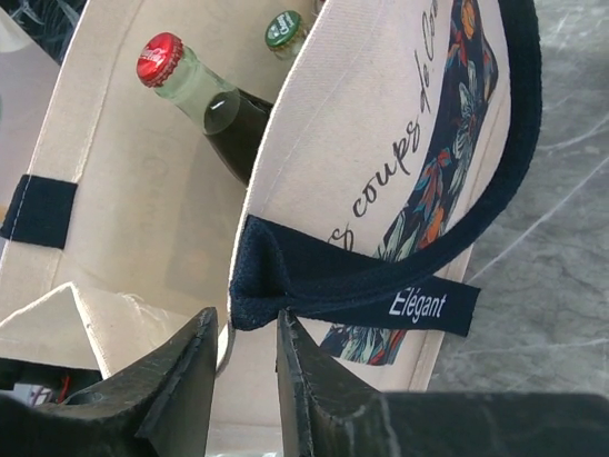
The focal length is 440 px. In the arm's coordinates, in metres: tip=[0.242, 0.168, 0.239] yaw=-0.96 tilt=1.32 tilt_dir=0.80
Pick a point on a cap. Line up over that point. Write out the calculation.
Cap: at (160, 55)
Where the gripper would land: (246, 318)
Gap right in the picture ≈ -0.042 m
Gap up in the picture ≈ 0.132 m
Picture right, in the arm's axes = (cos(yaw), sin(yaw)) = (cos(-0.96), sin(-0.96)) = (0.574, -0.819)
Picture up, in the arm's axes = (-sin(yaw), cos(yaw)) = (0.819, 0.574)
Move = gap right * picture right + gap up * picture up = -0.042 * (0.574, -0.819) + 0.132 * (0.819, 0.574) = (0.084, 0.110) m
Target = tip + move = (0.242, 0.168) + (0.084, 0.110) = (0.326, 0.278) m
Length of the move = sqrt(0.084^2 + 0.110^2) = 0.138 m
Lined up to begin with (within 0.02 m)? 0.138 >= 0.02, so no
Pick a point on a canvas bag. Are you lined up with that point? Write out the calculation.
Canvas bag: at (398, 146)
Where the gripper would land: (246, 318)
Gap right in the picture ≈ 0.045 m
Gap up in the picture ≈ 0.077 m
Picture right, in the arm's axes = (cos(yaw), sin(yaw)) = (cos(-0.96), sin(-0.96)) = (0.574, -0.819)
Picture up, in the arm's axes = (-sin(yaw), cos(yaw)) = (0.819, 0.574)
Move = gap right * picture right + gap up * picture up = 0.045 * (0.574, -0.819) + 0.077 * (0.819, 0.574) = (0.089, 0.007) m
Target = tip + move = (0.242, 0.168) + (0.089, 0.007) = (0.331, 0.175) m
Length of the move = sqrt(0.089^2 + 0.007^2) = 0.089 m
Lined up (within 0.02 m)? 0.089 >= 0.02, so no
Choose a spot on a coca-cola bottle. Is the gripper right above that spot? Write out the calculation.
Coca-cola bottle: at (232, 116)
Where the gripper would land: (246, 318)
Gap right in the picture ≈ -0.039 m
Gap up in the picture ≈ 0.127 m
Picture right, in the arm's axes = (cos(yaw), sin(yaw)) = (cos(-0.96), sin(-0.96)) = (0.574, -0.819)
Picture up, in the arm's axes = (-sin(yaw), cos(yaw)) = (0.819, 0.574)
Move = gap right * picture right + gap up * picture up = -0.039 * (0.574, -0.819) + 0.127 * (0.819, 0.574) = (0.082, 0.105) m
Target = tip + move = (0.242, 0.168) + (0.082, 0.105) = (0.324, 0.273) m
Length of the move = sqrt(0.082^2 + 0.105^2) = 0.133 m
Lined up (within 0.02 m)? 0.133 >= 0.02, so no
